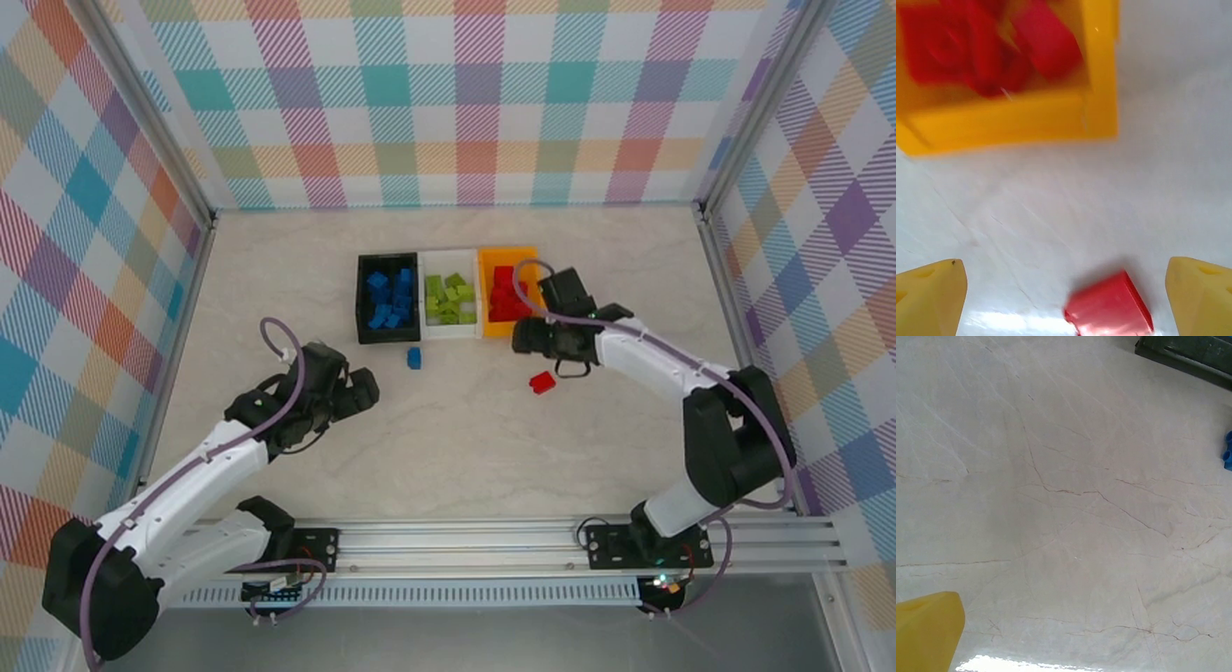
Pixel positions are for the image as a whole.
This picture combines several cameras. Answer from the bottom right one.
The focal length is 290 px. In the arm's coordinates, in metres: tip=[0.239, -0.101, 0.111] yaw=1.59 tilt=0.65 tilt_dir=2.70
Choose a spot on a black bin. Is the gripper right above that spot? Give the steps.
Black bin: at (1223, 352)
Spot straight below the gripper: (1056, 571)
Error right in the picture ≈ 0.098 m
Error up in the picture ≈ 0.138 m
Picture right, in the arm's axes = (cos(yaw), sin(yaw)) = (cos(1.59), sin(1.59)) = (-0.019, 1.000)
Picture up, in the arm's axes = (-sin(yaw), cos(yaw)) = (-1.000, -0.019)
Move = error right × picture right + error up × picture up = 0.098 × (-0.019, 1.000) + 0.138 × (-1.000, -0.019) = (-0.140, 0.095) m
New position = tip + move = (0.239, -0.101) + (-0.140, 0.095) = (0.099, -0.006) m
Distance to move = √((-0.140)² + 0.095²) = 0.169 m
Lined up (within 0.02 m)? 0.169 ≥ 0.02, so no
